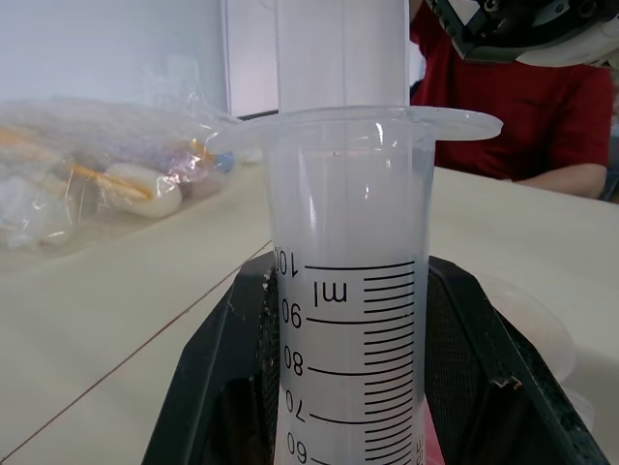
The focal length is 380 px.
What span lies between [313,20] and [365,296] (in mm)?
55

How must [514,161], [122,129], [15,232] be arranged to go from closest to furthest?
[15,232] → [122,129] → [514,161]

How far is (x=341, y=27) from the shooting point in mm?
73

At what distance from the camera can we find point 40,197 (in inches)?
11.18

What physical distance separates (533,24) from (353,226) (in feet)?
0.324

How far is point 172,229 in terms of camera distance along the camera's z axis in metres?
0.381

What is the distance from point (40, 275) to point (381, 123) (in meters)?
0.328

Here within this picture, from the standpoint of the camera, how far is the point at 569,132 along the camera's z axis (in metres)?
0.833

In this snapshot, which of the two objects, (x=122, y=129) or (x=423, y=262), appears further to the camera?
(x=122, y=129)

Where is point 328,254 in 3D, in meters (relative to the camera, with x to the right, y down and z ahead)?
(0.004, 0.004, 0.073)

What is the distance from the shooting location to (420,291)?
3.08 inches

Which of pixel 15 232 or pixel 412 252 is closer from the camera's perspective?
pixel 412 252

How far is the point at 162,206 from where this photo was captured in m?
0.340

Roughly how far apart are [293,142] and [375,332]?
0.041 metres

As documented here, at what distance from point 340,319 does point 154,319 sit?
0.774ft

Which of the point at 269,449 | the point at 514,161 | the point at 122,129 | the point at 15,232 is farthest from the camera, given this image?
the point at 514,161

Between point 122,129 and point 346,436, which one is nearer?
point 346,436

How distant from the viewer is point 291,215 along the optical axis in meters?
0.077

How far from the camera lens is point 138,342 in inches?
9.98

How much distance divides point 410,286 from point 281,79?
0.051m

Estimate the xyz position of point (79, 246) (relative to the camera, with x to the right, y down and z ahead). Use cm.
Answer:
(-19.8, 1.0, 32.3)

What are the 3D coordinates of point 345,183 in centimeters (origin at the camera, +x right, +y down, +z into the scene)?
(0.7, -1.0, 7.2)

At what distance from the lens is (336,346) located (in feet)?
0.247
